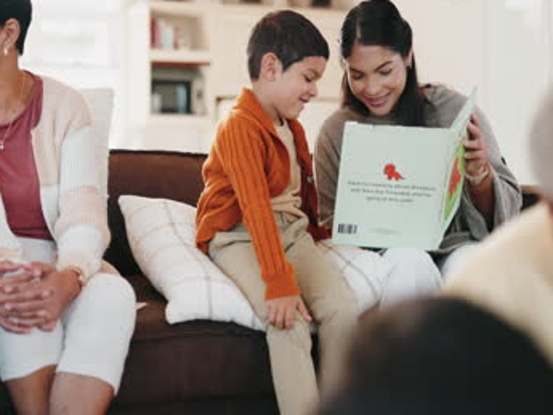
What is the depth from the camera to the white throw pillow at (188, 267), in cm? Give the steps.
Opposite edges: (118, 197), (263, 329)
Actual size across the line of sight: about 41.9 cm
Size in the image = sqrt((263 - 118)^2 + (329 - 197)^2) = 196 px
Focal length: about 850 px
Distance = focal length * actual size / size in the image = 850 * 41.9 / 196 = 181.7 cm
